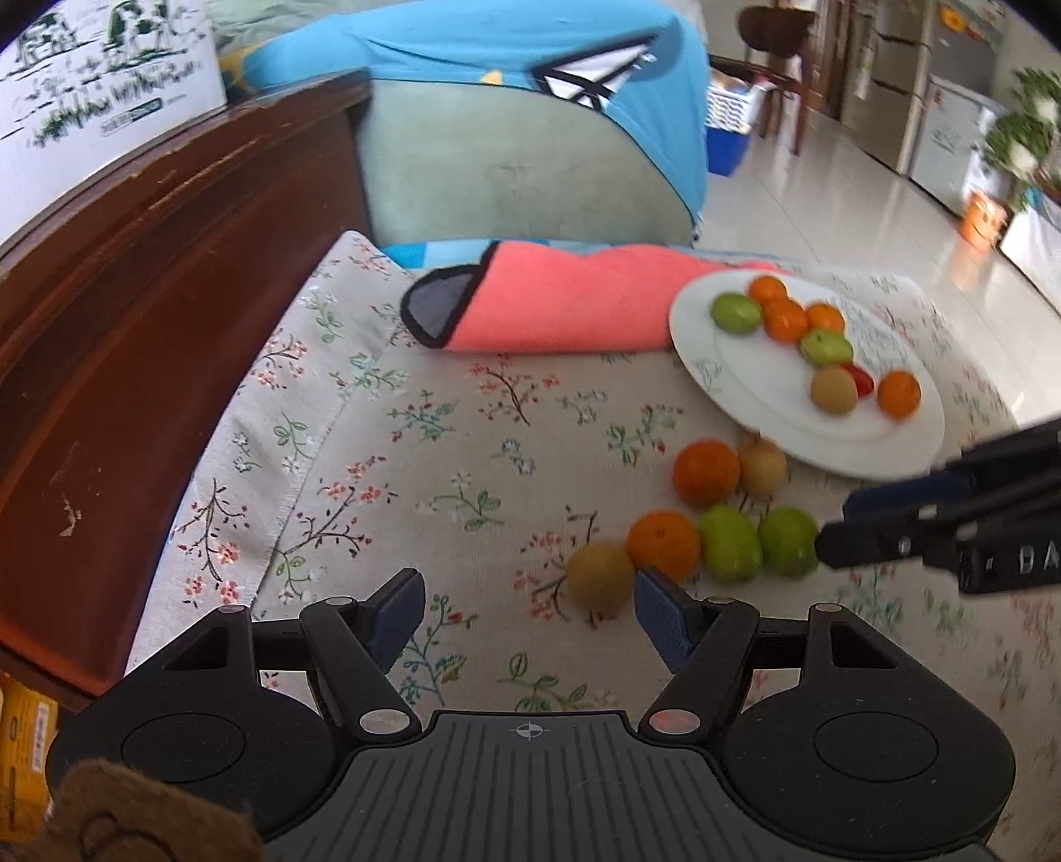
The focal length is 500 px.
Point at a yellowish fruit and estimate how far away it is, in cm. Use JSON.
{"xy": [602, 573], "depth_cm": 18.7}
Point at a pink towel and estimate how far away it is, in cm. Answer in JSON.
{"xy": [532, 298], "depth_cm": 29.9}
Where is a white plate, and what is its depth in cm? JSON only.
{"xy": [756, 378], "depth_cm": 27.9}
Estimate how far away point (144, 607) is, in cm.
16.7
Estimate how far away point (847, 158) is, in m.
2.041
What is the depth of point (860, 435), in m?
0.247
